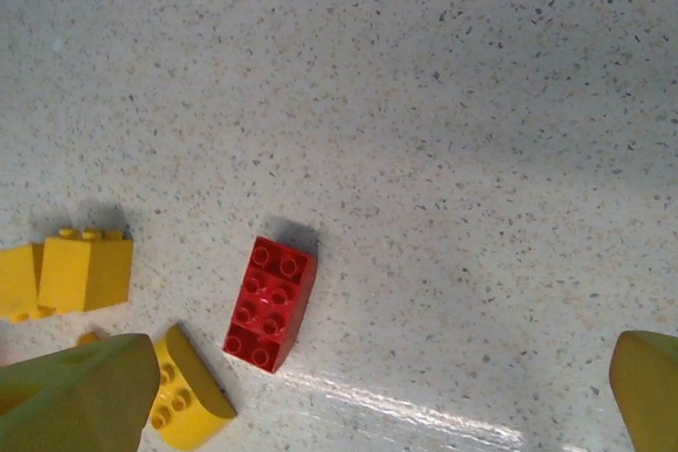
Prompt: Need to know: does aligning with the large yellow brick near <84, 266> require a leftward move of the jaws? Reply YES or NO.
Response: YES.

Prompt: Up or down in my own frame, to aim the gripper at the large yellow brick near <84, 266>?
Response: It's down.

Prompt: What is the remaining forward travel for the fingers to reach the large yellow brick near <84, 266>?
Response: About 132 millimetres, forward only.

